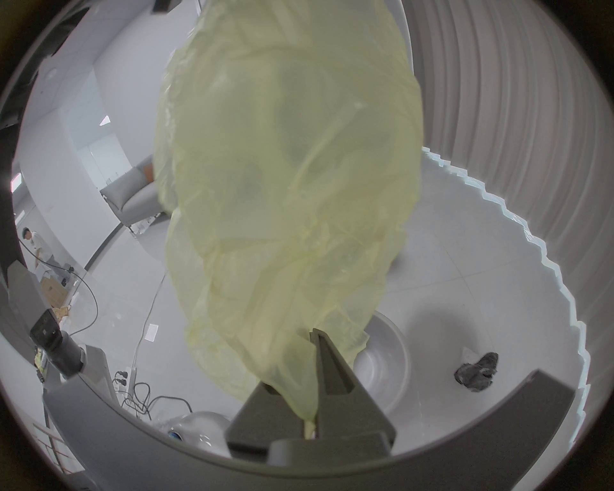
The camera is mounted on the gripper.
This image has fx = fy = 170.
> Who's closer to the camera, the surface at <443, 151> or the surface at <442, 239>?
the surface at <442, 239>
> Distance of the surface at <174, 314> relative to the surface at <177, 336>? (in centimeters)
~13.7 centimeters
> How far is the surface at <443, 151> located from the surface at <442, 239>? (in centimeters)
~116.5 centimeters
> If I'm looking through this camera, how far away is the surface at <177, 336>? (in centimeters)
~57.6 centimeters
